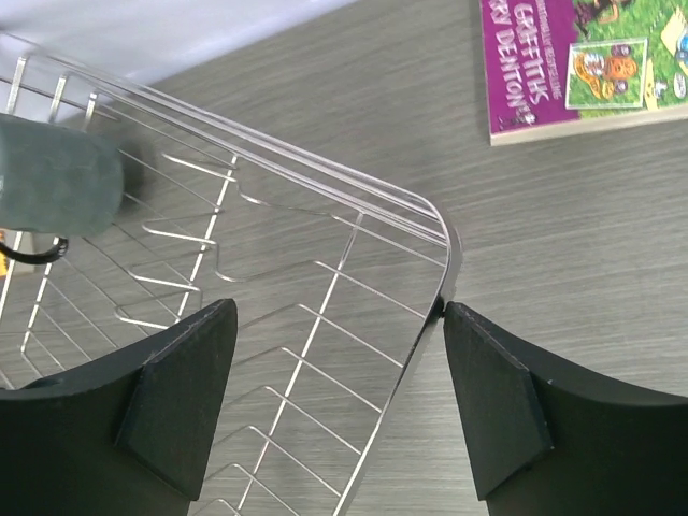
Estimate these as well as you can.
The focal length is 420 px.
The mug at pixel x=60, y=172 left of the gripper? Yes
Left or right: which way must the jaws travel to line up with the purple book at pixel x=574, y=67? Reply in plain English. To grasp the purple book at pixel x=574, y=67, the jaws have to slide right.
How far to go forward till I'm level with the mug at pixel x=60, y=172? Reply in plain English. Looking down the gripper's axis, the fingertips are behind the mug at pixel x=60, y=172 by 15.1 cm.
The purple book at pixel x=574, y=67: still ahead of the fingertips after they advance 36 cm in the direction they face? No
